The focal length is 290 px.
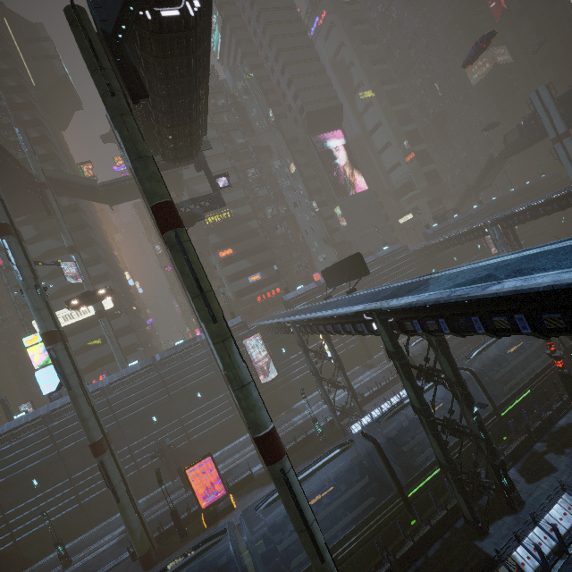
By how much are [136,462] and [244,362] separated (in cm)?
3139

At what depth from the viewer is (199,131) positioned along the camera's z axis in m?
21.7

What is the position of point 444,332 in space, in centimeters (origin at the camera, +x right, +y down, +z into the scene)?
(582, 169, 1049)

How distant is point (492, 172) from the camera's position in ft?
192

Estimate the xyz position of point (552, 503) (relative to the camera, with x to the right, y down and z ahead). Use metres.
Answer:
(12.06, 9.84, 12.93)

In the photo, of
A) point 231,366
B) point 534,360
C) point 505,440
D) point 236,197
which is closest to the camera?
point 231,366

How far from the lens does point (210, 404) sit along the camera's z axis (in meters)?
35.8

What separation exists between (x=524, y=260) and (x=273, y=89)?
68.8 meters

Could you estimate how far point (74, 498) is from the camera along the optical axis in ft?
100

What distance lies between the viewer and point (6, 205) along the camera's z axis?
2345 cm

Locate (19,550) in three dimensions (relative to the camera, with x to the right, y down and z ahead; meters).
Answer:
(-26.82, 26.64, 28.75)

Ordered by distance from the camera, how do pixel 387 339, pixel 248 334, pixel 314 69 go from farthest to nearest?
pixel 314 69 > pixel 248 334 > pixel 387 339

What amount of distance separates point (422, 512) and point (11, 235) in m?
33.7

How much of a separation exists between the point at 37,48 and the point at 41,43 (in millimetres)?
1410

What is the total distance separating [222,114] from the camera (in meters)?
56.2

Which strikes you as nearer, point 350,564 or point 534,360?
point 350,564

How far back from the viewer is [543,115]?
1805 inches

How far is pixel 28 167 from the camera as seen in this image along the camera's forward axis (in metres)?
44.2

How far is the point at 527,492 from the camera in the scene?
576 inches

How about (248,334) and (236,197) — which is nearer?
(248,334)

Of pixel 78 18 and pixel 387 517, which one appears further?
pixel 387 517

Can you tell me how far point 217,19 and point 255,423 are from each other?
85.5 meters

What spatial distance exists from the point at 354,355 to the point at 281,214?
2859 cm
